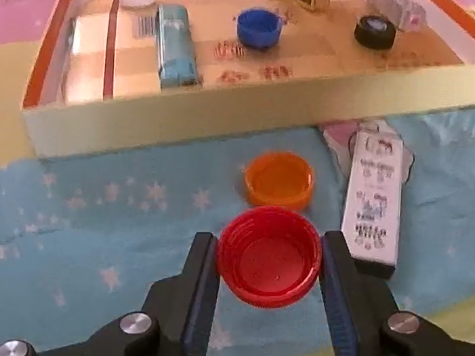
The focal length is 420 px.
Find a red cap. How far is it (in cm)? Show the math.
Position in the image: (269, 248)
Edge pixels: (269, 206), (269, 307)
Apparent size = 307 − 206 = 101 px
Actual size ≈ 2.9 cm
Distance = focal length × actual size ÷ apparent size = 420 × 2.9 ÷ 101 = 12.1 cm
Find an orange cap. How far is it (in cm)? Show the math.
Position in the image: (276, 178)
Edge pixels: (244, 175), (313, 183)
Apparent size = √((313 − 244)² + (183 − 175)²) = 69 px
Actual size ≈ 3.1 cm
Distance = focal length × actual size ÷ apparent size = 420 × 3.1 ÷ 69 = 18.9 cm
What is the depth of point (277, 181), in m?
0.188
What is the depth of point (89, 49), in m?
0.258
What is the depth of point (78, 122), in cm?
18.1
